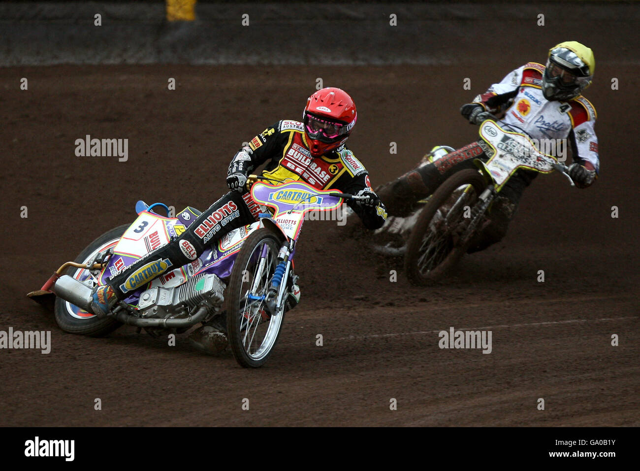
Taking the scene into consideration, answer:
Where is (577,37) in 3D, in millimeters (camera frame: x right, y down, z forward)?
(4395, -3371, 25984)

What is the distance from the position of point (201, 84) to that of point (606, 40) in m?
7.51

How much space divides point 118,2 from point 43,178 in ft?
20.2

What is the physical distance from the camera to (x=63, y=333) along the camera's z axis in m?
11.7

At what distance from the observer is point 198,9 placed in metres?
24.3

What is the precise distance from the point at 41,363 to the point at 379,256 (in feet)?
21.8

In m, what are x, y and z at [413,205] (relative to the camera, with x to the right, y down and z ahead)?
(1.02, -0.32, 16.58)

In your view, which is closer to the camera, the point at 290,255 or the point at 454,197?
the point at 290,255

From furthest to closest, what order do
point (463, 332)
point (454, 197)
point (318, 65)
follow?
point (318, 65) → point (454, 197) → point (463, 332)

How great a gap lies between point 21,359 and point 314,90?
13387 millimetres

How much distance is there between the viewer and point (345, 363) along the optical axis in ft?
36.6

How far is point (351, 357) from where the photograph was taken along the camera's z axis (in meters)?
11.4

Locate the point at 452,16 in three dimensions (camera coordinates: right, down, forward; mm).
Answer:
(2236, -3687, 25672)

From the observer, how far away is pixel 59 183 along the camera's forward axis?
60.0ft

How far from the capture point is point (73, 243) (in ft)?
52.5

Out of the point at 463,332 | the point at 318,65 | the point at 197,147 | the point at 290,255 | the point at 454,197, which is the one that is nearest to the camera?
the point at 290,255

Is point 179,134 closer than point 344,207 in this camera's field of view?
No

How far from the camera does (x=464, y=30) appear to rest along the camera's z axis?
25.9m

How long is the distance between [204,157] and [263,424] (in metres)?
11.6

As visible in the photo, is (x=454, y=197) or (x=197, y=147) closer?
(x=454, y=197)

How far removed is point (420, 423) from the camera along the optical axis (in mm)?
9086

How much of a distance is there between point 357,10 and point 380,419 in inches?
655

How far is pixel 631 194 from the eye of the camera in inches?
807
